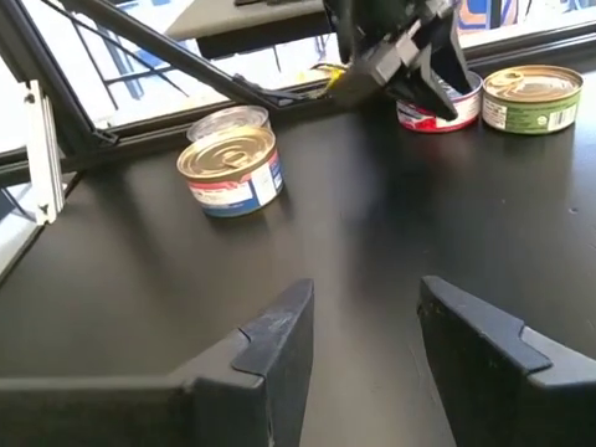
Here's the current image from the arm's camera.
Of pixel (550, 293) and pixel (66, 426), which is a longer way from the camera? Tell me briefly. For pixel (550, 293) versus pixel (66, 426), the deeper object is pixel (550, 293).
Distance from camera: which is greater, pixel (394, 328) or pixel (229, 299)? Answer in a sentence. Comparing how far pixel (394, 328) and pixel (229, 299) are from the camera, the farther is pixel (229, 299).
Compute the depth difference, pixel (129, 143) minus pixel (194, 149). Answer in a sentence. The offset in depth of pixel (129, 143) relative to pixel (194, 149) is 127 mm.
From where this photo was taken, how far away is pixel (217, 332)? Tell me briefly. Along the camera's viewing axis, pixel (217, 332) is 254 mm out.
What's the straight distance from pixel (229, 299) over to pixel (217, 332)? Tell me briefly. From pixel (229, 299) to pixel (217, 332) it is 26 mm.
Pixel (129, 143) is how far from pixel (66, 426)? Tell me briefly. The estimated distance from pixel (129, 143) to pixel (66, 426) is 503 mm.
